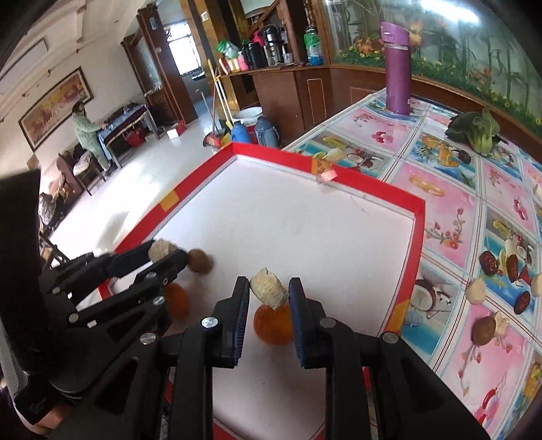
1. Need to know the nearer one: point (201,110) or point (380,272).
Point (380,272)
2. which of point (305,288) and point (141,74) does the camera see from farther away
Point (141,74)
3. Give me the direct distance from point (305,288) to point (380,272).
68 millimetres
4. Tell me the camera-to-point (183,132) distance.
2857 millimetres
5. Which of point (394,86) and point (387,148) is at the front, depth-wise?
Point (387,148)
